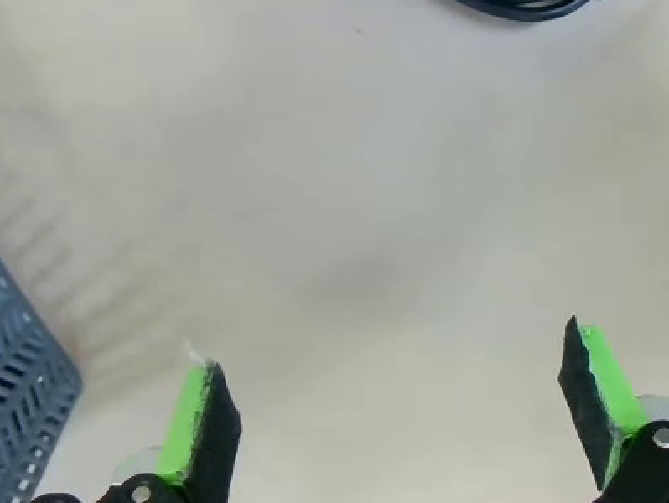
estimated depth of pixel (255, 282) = 30 centimeters
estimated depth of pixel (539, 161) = 27 centimeters
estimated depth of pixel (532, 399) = 32 centimeters
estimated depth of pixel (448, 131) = 27 centimeters
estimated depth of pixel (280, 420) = 33 centimeters
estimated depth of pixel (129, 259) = 30 centimeters
